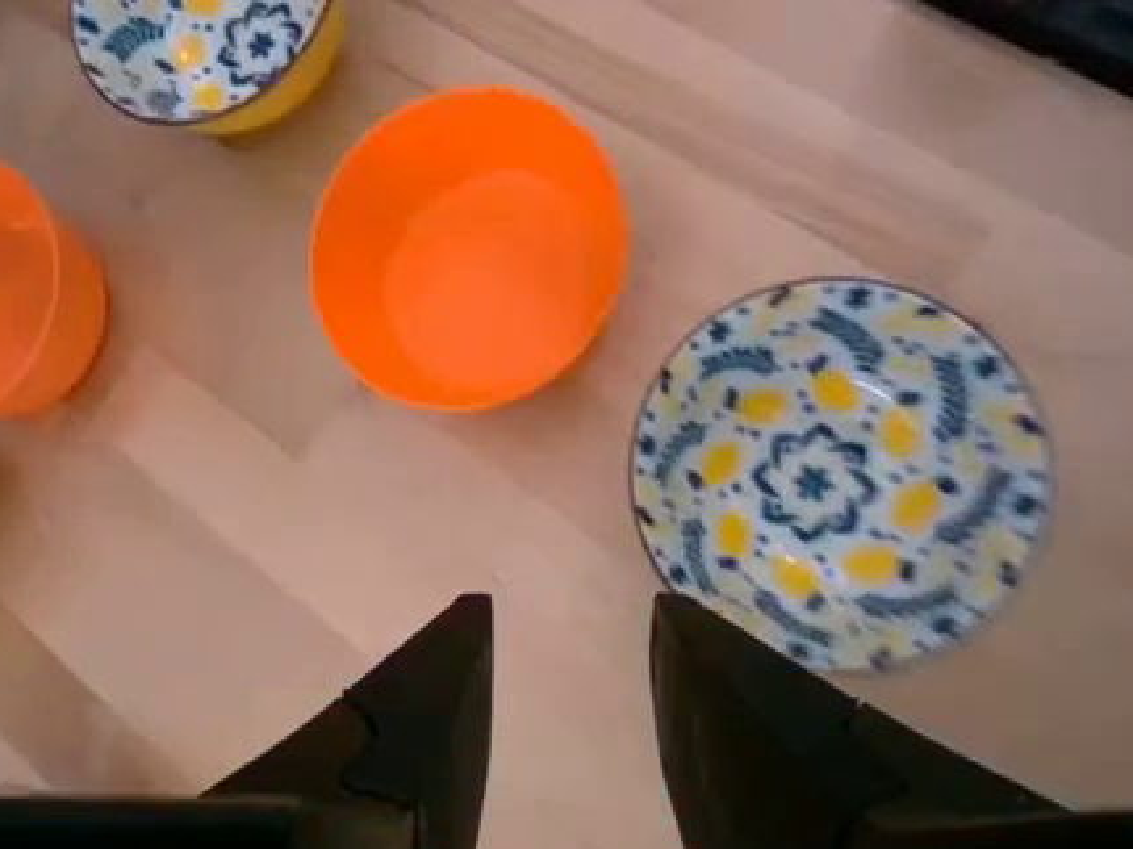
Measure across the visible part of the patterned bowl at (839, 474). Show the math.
Real size ≈ 12.3 cm
Opposite edges: (666, 362), (1021, 572)
Size in the image = sqrt((1021 - 666)^2 + (572 - 362)^2) = 412 px
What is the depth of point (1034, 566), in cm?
29.7
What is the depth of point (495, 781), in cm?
33.9
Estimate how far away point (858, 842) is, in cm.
5.9
